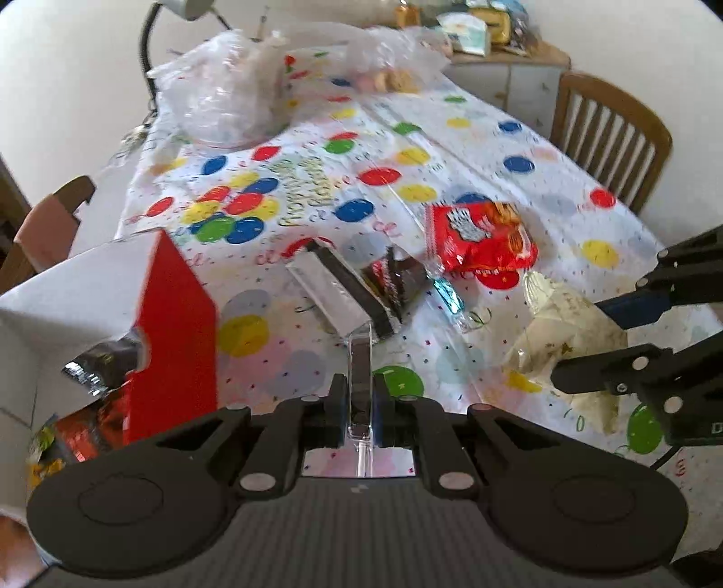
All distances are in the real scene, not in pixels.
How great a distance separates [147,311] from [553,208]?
0.416m

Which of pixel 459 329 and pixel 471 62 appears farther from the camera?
pixel 471 62

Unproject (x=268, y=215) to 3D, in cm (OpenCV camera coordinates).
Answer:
(-10.3, -9.8, 37.3)

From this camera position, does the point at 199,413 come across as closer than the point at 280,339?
Yes

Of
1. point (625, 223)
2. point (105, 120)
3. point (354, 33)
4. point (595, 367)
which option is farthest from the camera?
point (105, 120)

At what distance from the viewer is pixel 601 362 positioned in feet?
0.374

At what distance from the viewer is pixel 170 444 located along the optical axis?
0.231 feet

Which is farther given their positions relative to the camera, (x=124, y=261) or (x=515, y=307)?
(x=515, y=307)

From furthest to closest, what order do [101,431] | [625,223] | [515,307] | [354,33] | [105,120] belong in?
[105,120] → [354,33] → [625,223] → [515,307] → [101,431]

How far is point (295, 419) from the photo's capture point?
0.085 metres

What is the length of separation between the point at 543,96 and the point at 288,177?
0.932m

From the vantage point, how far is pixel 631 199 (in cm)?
74.0

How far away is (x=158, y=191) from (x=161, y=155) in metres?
0.127

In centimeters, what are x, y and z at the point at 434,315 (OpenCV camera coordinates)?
(6.4, 1.2, 27.6)

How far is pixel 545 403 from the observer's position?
21.9cm

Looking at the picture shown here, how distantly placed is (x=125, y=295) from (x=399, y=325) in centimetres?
24.8

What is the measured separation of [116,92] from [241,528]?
107.6cm

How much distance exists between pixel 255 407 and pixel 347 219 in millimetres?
214

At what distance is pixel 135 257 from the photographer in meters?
0.231

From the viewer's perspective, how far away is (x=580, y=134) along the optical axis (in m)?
0.837

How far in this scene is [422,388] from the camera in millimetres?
241

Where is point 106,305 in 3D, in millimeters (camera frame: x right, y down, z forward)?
(-241, 4, 260)

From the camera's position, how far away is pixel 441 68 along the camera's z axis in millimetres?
529
